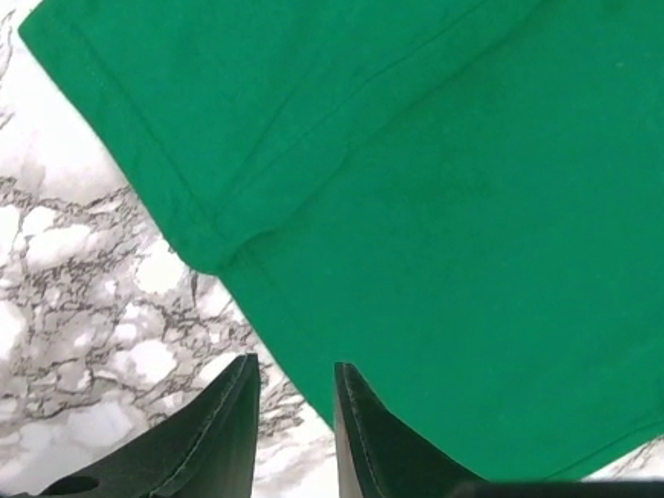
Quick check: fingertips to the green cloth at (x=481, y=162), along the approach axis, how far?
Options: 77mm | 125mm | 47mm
125mm
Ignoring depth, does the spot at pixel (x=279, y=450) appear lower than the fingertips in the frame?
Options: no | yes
yes
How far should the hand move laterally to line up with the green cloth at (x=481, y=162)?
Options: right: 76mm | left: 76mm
right: 76mm
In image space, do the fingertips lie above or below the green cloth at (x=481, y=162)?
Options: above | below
below
